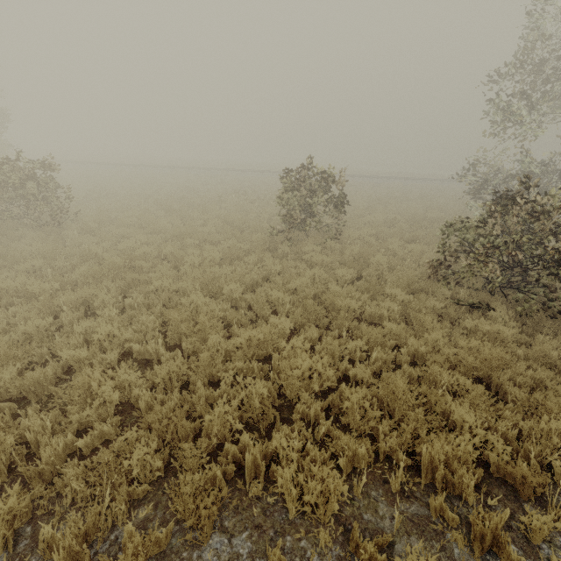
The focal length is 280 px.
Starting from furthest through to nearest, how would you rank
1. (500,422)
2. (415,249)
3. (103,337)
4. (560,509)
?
(415,249) → (103,337) → (500,422) → (560,509)

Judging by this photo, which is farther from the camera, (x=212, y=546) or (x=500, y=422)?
(x=500, y=422)

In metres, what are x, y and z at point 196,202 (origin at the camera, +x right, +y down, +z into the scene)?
(-5.19, -4.86, 17.39)

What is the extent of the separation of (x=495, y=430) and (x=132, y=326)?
6.48 metres

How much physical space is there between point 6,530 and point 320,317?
5.30 m

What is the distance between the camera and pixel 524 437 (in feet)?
13.4

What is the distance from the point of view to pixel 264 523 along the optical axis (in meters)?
3.02

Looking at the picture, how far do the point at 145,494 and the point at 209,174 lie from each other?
3129cm

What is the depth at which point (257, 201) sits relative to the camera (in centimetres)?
1744

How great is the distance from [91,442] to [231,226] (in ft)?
33.1

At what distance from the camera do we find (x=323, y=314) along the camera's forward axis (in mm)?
6238

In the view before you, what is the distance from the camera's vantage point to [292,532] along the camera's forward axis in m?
2.95

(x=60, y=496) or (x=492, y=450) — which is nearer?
(x=60, y=496)

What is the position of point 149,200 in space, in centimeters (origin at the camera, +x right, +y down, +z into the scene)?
(-787, -482, 1684)

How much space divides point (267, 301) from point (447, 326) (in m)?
4.39

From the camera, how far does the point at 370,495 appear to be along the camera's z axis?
11.0 ft

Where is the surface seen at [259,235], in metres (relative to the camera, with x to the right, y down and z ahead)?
(-0.79, -1.73, 10.74)

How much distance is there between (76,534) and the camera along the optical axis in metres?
2.62

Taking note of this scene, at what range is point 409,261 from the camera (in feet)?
33.1

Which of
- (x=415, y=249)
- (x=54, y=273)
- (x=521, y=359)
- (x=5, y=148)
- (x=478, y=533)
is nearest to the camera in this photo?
(x=478, y=533)

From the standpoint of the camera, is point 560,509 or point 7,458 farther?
point 7,458

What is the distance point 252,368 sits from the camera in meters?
5.01
